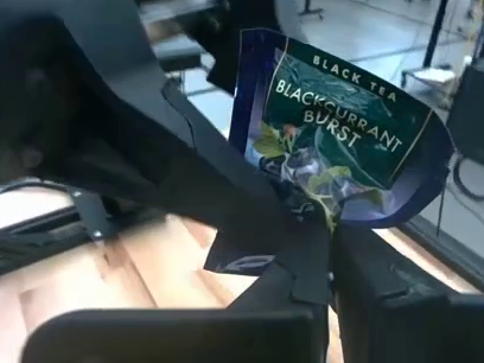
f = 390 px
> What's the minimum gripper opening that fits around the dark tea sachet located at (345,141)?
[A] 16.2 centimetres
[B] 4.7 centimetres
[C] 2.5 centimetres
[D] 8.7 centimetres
[B]
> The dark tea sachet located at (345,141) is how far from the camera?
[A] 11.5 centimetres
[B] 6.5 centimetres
[A]
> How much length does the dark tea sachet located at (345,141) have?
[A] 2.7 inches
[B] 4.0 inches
[A]
